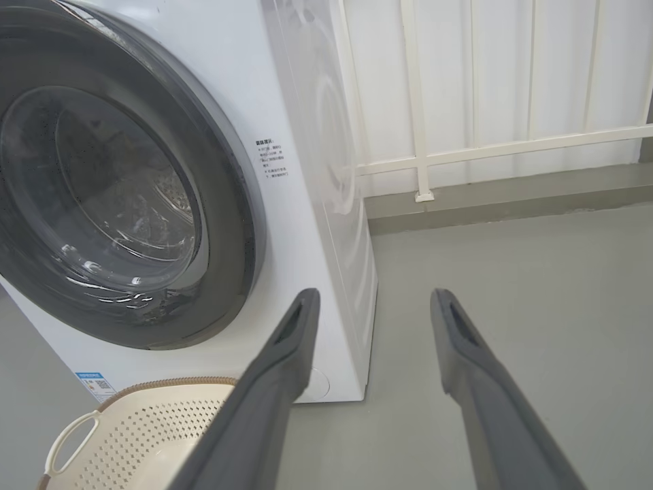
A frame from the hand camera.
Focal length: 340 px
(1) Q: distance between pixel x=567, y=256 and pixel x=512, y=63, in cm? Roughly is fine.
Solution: 57
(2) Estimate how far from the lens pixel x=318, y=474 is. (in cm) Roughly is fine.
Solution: 50
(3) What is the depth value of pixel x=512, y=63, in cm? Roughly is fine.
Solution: 89
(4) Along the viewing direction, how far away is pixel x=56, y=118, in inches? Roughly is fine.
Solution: 18
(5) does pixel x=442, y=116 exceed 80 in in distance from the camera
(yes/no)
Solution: no
